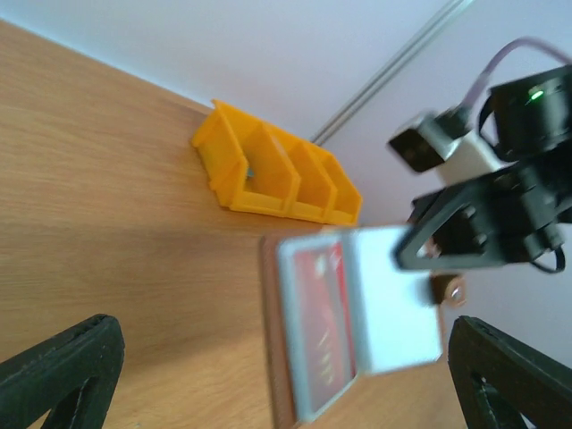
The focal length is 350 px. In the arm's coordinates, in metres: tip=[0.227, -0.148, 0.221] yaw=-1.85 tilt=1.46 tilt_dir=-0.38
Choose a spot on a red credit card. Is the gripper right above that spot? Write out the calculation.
Red credit card: at (318, 267)
Spot straight below the gripper: below the picture
Offset right in the picture ≈ 0.055 m
Offset up in the picture ≈ 0.093 m
Picture right, in the arm's axes = (cos(yaw), sin(yaw)) = (cos(-1.85), sin(-1.85)) = (-0.276, -0.961)
Picture up, in the arm's axes = (-sin(yaw), cos(yaw)) = (0.961, -0.276)
Move = offset right · picture right + offset up · picture up = 0.055 · (-0.276, -0.961) + 0.093 · (0.961, -0.276) = (0.074, -0.079) m
Target = tip + move = (0.227, -0.148) + (0.074, -0.079) = (0.301, -0.227) m
Length of the move = √(0.074² + (-0.079)²) = 0.108 m
Lined up (within 0.02 m)? 0.108 ≥ 0.02, so no
